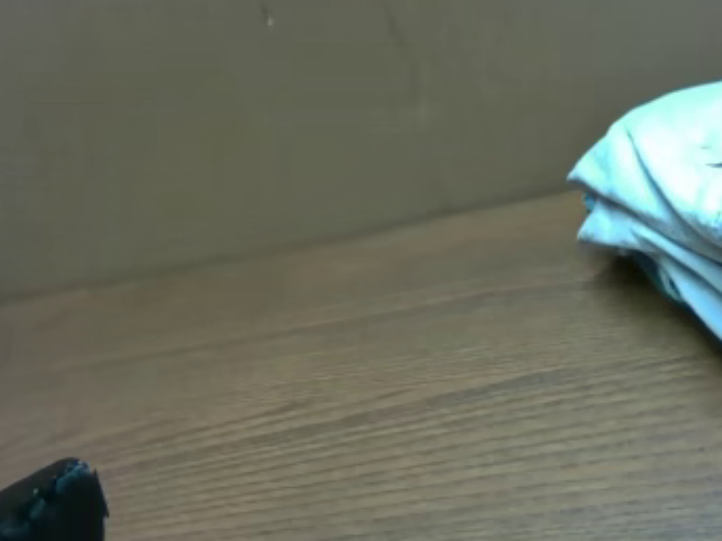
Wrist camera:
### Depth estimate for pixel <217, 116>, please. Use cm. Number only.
63.1

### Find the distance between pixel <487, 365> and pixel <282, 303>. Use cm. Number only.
22.9

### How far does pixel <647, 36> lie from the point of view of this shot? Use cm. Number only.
51.7

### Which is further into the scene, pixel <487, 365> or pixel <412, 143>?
pixel <412, 143>

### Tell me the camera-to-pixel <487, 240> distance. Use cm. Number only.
57.4

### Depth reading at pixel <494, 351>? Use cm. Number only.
43.3

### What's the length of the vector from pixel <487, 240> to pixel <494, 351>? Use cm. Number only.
16.3

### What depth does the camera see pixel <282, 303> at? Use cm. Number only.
59.6

